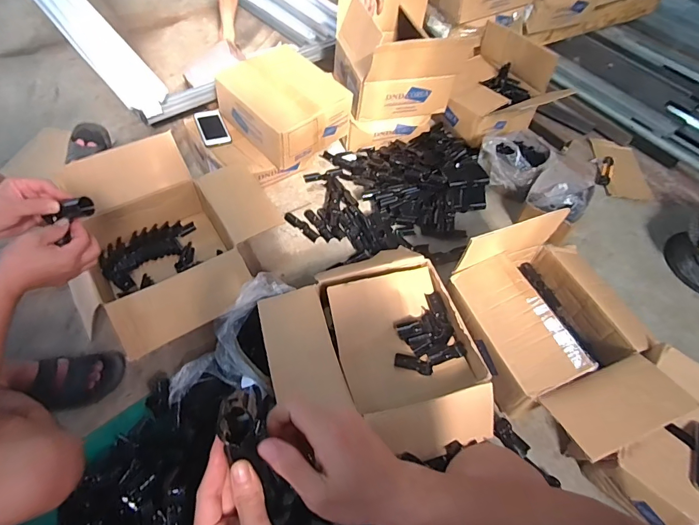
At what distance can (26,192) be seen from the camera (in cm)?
65.8

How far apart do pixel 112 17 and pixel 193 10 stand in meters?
0.437

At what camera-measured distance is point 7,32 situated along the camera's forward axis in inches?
68.23

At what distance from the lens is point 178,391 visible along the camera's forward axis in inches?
34.46

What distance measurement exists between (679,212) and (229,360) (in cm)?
140.5

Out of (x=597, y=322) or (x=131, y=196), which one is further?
(x=131, y=196)

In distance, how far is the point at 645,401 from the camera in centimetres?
78.7

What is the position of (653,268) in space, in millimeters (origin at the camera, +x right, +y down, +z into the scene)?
(845, 18, 1159)

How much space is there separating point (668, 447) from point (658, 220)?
0.791 meters

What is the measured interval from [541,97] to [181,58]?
1.386 meters

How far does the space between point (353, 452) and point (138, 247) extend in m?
0.963

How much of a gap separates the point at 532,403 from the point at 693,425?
32.8cm

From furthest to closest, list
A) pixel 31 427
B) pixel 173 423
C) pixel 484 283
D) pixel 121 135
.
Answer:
pixel 121 135
pixel 484 283
pixel 173 423
pixel 31 427

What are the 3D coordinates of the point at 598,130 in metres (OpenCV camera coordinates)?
(0.885, -0.469, 1.480)

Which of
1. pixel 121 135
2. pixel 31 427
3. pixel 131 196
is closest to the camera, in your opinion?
pixel 31 427

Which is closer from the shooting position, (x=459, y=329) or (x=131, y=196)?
(x=459, y=329)

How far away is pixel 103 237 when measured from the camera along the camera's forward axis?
1064 millimetres

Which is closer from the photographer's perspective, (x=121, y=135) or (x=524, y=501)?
(x=524, y=501)

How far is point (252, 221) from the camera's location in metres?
1.049

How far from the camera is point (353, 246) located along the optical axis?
3.794 ft

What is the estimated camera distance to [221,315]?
0.906 m

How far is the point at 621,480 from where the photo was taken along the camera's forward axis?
75.9 cm

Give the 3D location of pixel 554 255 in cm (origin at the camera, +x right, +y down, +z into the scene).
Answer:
(49.3, -1.7, 100.1)
